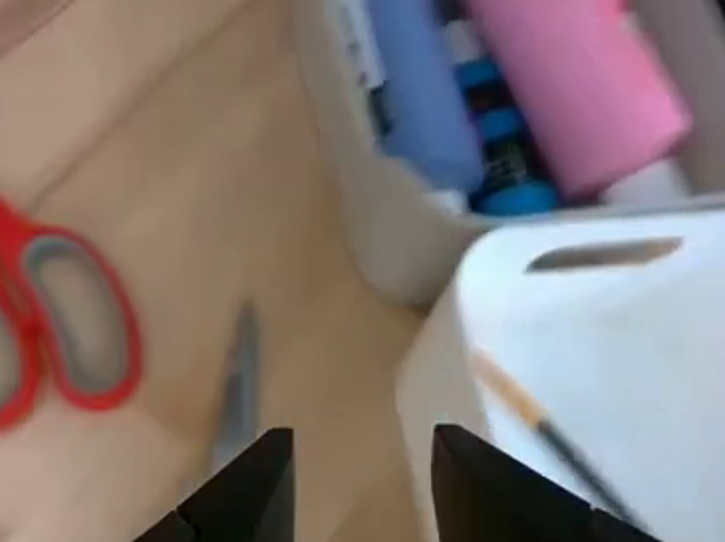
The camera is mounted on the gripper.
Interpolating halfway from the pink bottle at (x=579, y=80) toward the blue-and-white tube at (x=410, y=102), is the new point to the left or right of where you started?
left
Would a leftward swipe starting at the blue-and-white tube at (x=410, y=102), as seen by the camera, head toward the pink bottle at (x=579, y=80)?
no
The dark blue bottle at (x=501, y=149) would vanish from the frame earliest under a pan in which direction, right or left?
left
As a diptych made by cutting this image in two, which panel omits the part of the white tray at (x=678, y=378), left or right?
left
